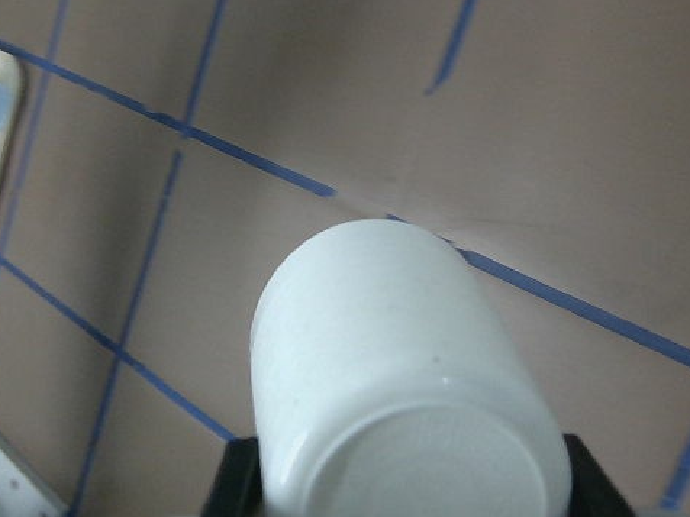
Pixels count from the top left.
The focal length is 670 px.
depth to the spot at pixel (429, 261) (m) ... 0.170
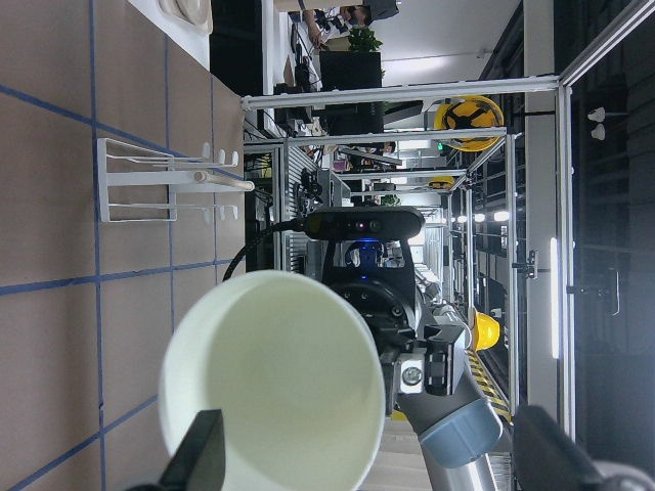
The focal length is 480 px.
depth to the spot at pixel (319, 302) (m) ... 0.238
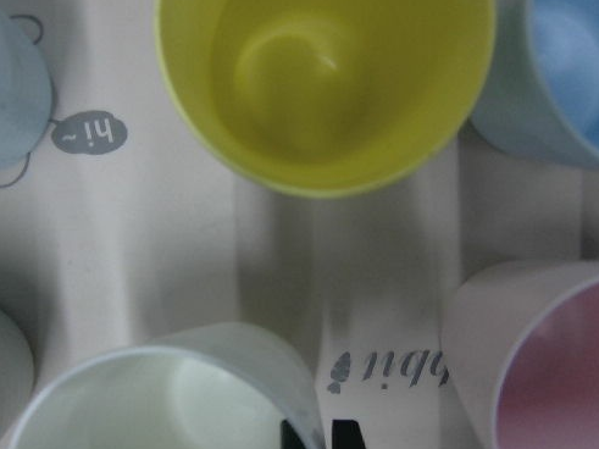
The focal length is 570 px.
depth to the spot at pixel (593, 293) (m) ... 0.201
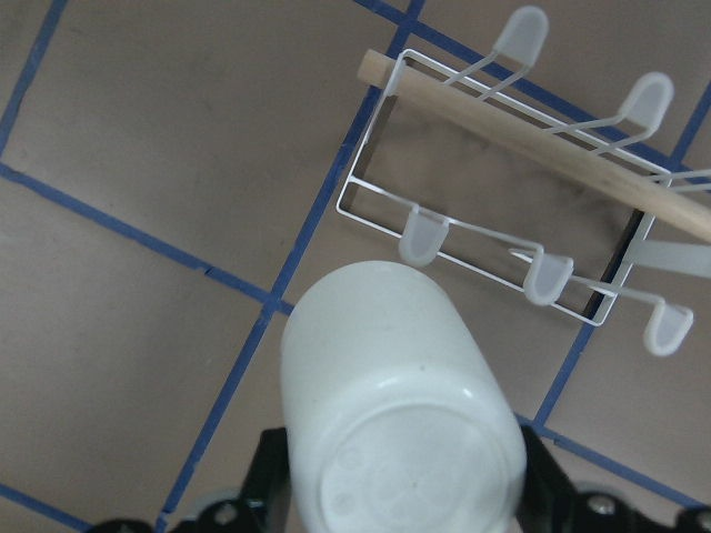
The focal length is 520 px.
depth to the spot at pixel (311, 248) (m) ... 0.403
